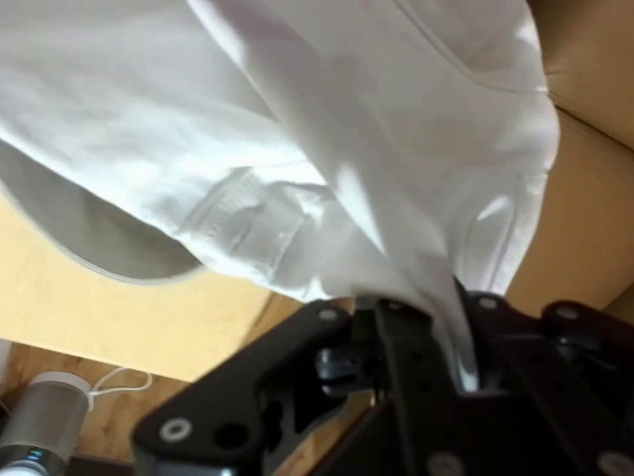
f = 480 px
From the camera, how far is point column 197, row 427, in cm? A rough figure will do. Around 9 centimetres.
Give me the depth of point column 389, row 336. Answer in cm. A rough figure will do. Around 11 centimetres.
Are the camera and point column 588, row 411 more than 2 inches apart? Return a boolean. True
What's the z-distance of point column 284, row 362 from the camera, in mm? Around 103 millimetres.
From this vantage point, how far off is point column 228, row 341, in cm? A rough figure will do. Around 99 centimetres.
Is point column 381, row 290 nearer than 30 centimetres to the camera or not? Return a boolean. True
